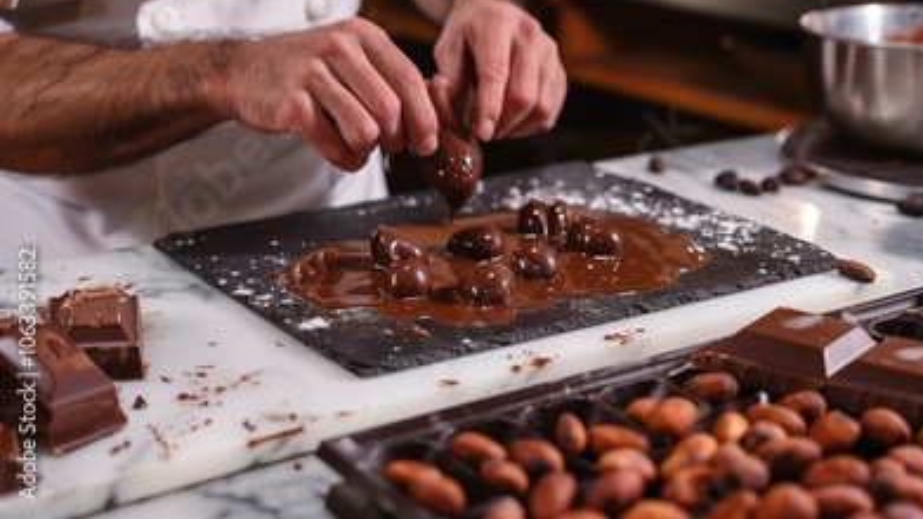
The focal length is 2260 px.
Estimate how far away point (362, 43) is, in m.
1.374
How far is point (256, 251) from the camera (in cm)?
143.8
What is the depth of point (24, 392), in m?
1.140
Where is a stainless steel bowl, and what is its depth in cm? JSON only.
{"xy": [921, 76], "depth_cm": 163.0}
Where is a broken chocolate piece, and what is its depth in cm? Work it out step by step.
Pixel: (105, 329)
Endpoints: (67, 291), (142, 376)
Size in pixels = sqrt((142 - 67)^2 + (376 - 291)^2) = 113 px
Real size ≈ 6.1 cm
Distance = focal length * real size / size in pixels = 2260 * 6.1 / 113 = 122.0 cm
